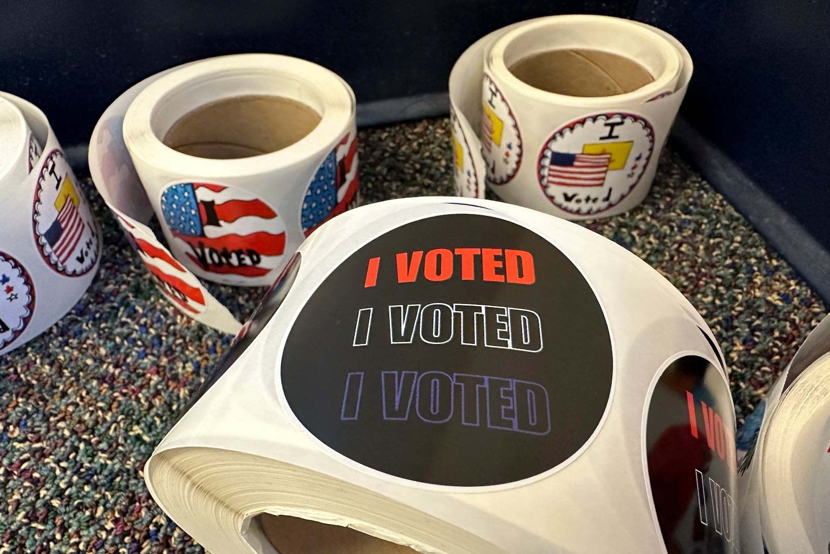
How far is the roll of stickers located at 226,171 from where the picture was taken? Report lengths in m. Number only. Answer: 0.346
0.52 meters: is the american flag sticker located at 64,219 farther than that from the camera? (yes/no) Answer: no
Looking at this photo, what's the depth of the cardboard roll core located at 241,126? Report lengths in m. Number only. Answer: 0.413
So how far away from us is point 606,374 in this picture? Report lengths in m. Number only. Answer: 0.245
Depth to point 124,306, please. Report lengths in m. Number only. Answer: 0.390
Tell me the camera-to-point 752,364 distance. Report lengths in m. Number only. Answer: 0.364
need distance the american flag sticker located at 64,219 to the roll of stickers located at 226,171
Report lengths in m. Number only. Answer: 0.077
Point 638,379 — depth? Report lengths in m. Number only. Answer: 0.247
